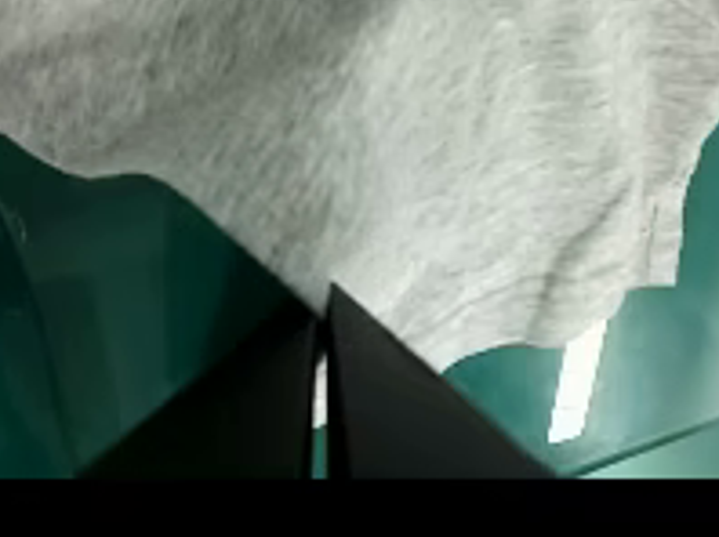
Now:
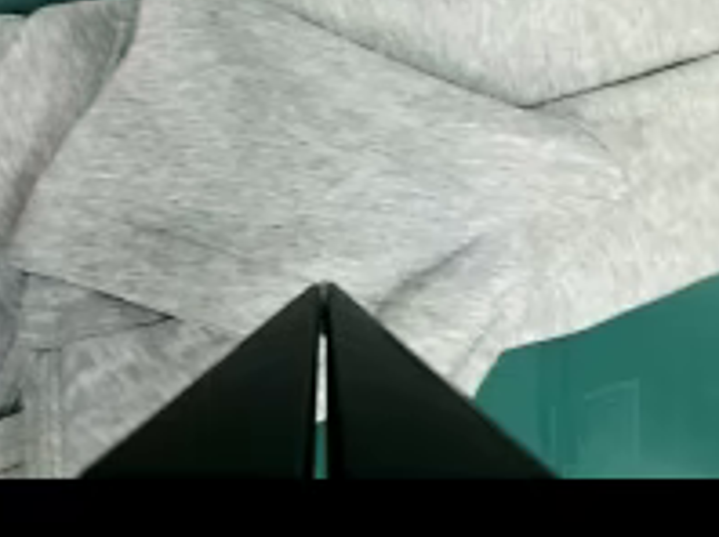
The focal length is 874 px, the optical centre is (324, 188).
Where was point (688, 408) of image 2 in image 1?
out of view
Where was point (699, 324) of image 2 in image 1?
out of view
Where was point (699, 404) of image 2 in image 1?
out of view
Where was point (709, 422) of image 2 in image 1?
out of view
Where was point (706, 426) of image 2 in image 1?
out of view
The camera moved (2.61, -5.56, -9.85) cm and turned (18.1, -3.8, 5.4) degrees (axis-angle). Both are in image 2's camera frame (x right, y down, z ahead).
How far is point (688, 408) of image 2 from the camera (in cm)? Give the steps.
Same point in image 1: out of view, so can't triangulate
Depth by eye: about 39.1 cm
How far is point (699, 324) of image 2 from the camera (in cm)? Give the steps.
Same point in image 1: out of view, so can't triangulate
Depth by eye: about 38.7 cm
